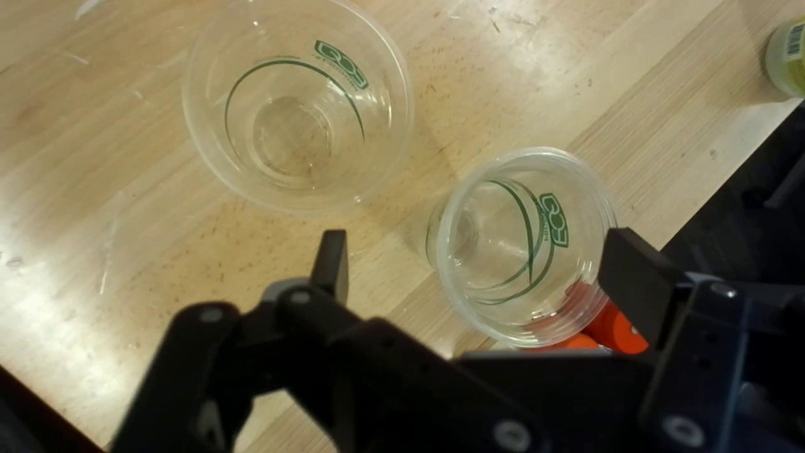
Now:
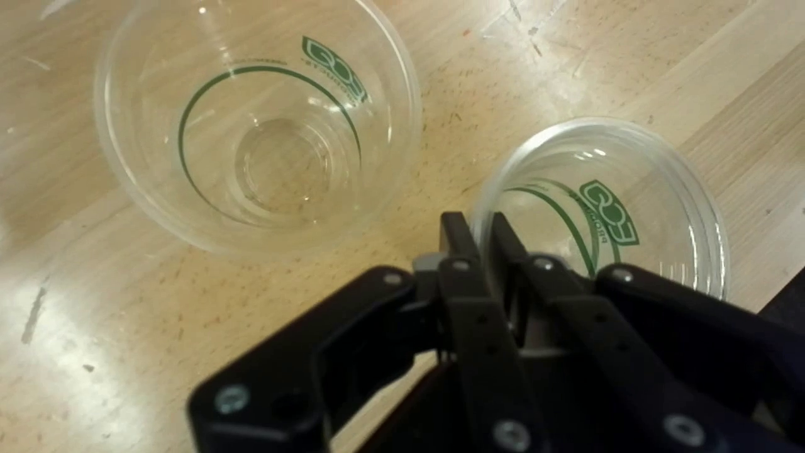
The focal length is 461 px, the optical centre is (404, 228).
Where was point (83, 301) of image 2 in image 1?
[141, 256]
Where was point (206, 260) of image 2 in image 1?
[236, 217]
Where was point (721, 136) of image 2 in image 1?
[646, 94]
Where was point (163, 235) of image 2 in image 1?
[199, 199]
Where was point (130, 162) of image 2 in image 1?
[209, 149]
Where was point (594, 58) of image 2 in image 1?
[543, 32]
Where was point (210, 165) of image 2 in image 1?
[232, 139]
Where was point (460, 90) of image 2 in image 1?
[434, 65]
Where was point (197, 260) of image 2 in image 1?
[229, 218]
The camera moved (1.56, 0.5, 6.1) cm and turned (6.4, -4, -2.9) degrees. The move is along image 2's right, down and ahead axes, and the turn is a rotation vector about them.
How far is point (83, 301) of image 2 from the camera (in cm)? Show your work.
Match in image 1: (141, 256)
Lens distortion: small
With the camera's turn undone = (141, 256) rotated by (-6.4, 4, 2.9) degrees = (177, 294)
Shift in x = 177 - 83 = 94 px
Pixels from centre = 177 - 404 = -227 px
Depth = (focal length · move right - pixels from centre · move ahead) / shift = (461 · 1.56 - (-227) · 6.1) / 94 = (719.16 - (-1384.7)) / 94 = 2103.86 / 94 = 22.4 cm
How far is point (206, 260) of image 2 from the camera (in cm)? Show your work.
Match in image 1: (236, 217)
Lens distortion: small
With the camera's turn undone = (236, 217) rotated by (-6.4, 4, 2.9) degrees = (271, 261)
Shift in x = 271 - 206 = 65 px
Pixels from centre = 271 - 404 = -133 px
Depth = (focal length · move right - pixels from centre · move ahead) / shift = (461 · 1.56 - (-133) · 6.1) / 65 = (719.16 - (-811.3)) / 65 = 1530.46 / 65 = 23.5 cm
